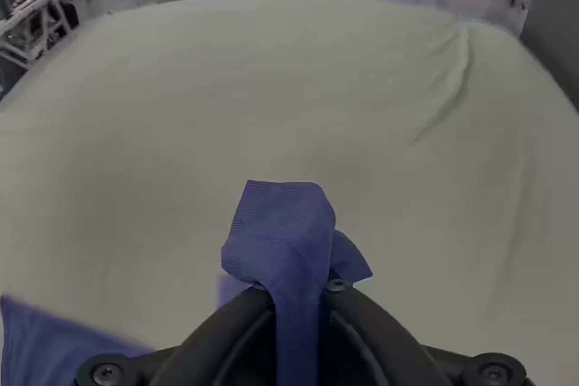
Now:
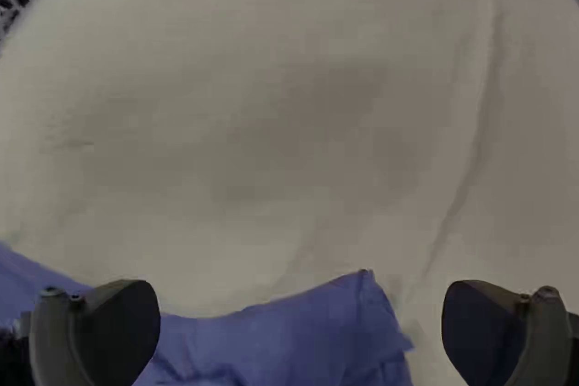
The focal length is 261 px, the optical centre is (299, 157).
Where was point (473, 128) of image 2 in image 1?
[485, 302]
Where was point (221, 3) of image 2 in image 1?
[299, 153]
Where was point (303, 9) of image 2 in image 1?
[371, 182]
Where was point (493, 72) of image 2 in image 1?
[508, 251]
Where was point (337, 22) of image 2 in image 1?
[398, 202]
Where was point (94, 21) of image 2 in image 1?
[161, 112]
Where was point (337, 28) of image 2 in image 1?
[398, 208]
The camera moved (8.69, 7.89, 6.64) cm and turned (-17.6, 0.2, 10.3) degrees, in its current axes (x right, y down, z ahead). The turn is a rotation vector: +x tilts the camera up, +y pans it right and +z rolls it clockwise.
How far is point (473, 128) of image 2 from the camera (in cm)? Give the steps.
In image 1: (485, 302)
Lens distortion: too large to triangulate
Depth by eye ~ 19.4 cm
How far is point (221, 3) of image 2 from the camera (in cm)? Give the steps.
In image 1: (299, 153)
Lens distortion: too large to triangulate
Depth by eye ~ 28.8 cm
